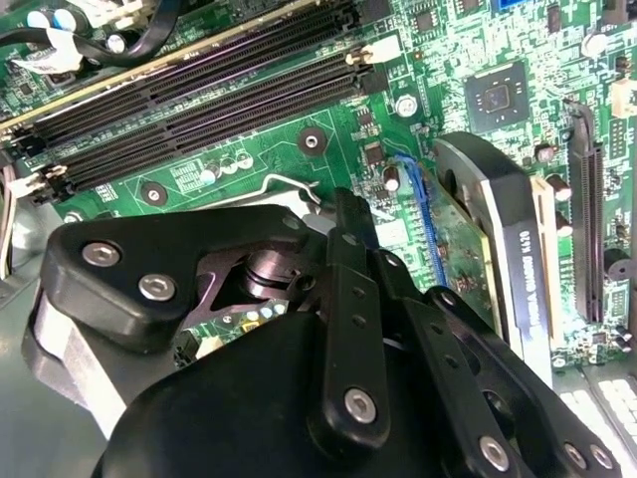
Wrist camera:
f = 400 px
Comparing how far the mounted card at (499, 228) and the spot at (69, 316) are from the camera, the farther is the mounted card at (499, 228).
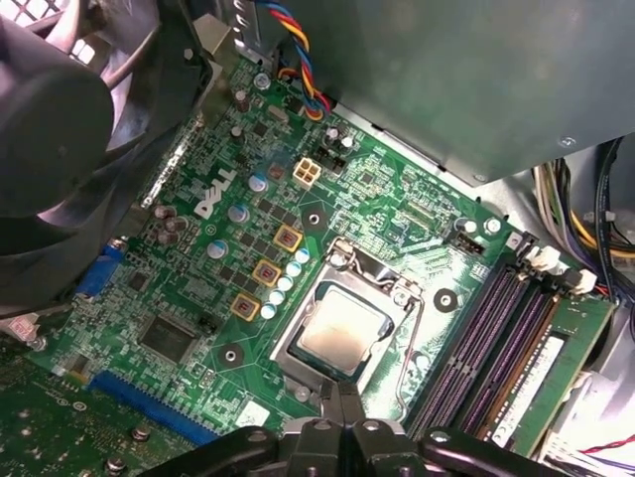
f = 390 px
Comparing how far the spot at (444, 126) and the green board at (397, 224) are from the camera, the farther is the green board at (397, 224).
